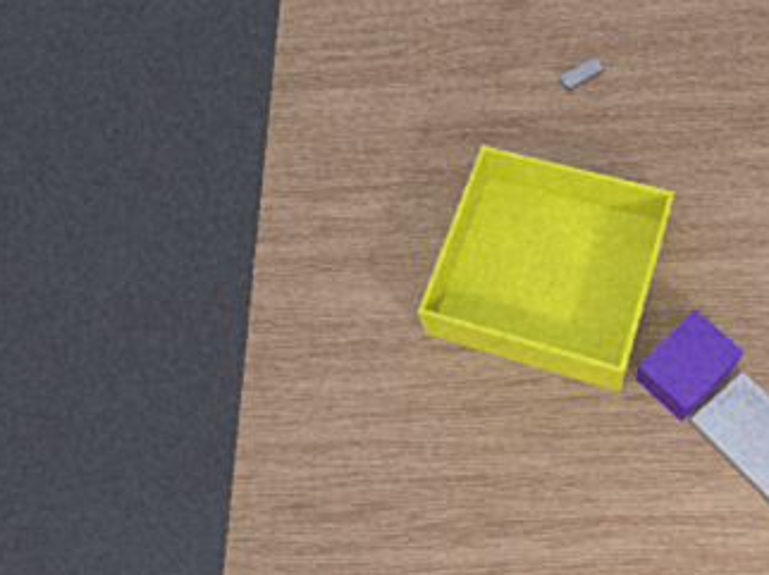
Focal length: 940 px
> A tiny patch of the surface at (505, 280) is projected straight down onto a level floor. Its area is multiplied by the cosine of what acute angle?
0°
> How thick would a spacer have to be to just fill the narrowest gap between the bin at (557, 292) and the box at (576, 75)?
0.157 metres
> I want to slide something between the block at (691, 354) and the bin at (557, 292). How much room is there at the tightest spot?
0.014 metres
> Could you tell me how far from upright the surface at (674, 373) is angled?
89°
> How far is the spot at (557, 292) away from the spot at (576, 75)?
0.327 metres
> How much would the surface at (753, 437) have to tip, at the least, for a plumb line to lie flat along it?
90°
